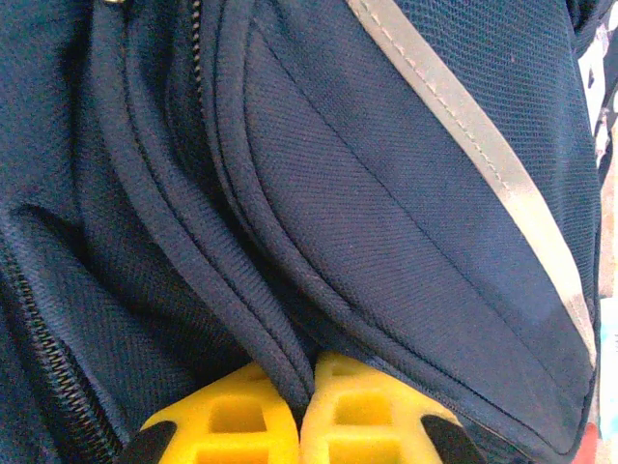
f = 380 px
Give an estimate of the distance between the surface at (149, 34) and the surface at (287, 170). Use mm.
35
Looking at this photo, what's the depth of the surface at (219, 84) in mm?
68
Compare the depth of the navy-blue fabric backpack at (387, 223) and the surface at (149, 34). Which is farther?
navy-blue fabric backpack at (387, 223)
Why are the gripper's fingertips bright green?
They aren't green; the fingertips are yellow.
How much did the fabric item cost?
Can't tell from the photo.
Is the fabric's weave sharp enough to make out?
Yes, the ribbed weave is visible across much of the fabric, though the image looks a bit grainy.
